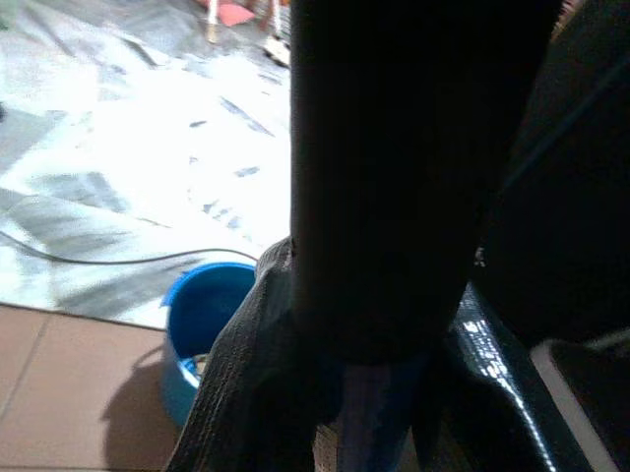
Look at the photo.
pixel (50, 248) z distance from camera (cm) ... 93.0
pixel (106, 159) vs pixel (41, 382) closest ... pixel (41, 382)
further back: pixel (54, 137) or pixel (99, 291) ... pixel (54, 137)
pixel (127, 229) vs pixel (381, 399) closest ... pixel (381, 399)
direct distance pixel (381, 399)–pixel (54, 137) (cm) ... 138.5
